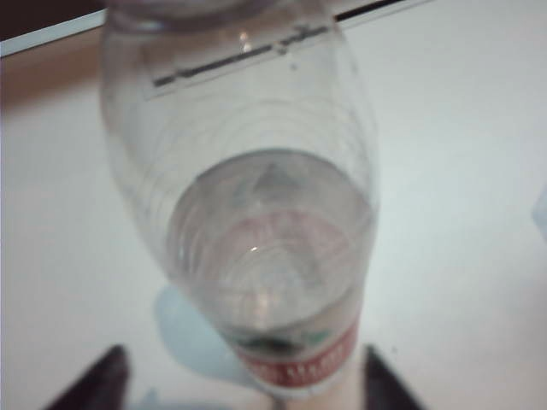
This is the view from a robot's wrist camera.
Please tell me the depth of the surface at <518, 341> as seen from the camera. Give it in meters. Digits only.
0.207

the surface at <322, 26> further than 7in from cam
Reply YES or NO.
YES.

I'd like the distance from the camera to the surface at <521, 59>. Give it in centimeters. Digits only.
33.3

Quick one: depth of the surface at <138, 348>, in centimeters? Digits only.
23.1

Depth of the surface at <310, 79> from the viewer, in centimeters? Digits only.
35.3

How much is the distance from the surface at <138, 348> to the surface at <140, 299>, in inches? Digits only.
1.2

